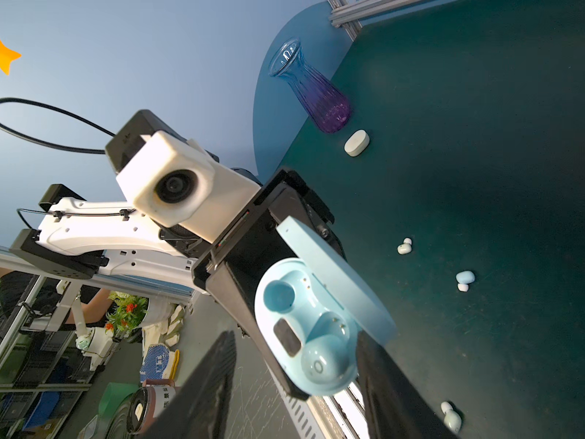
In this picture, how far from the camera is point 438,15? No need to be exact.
Around 56 centimetres
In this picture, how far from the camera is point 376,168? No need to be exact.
Around 52 centimetres
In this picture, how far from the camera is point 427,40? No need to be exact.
Around 55 centimetres
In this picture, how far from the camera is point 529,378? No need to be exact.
Around 28 centimetres
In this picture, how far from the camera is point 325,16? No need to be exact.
Around 74 centimetres
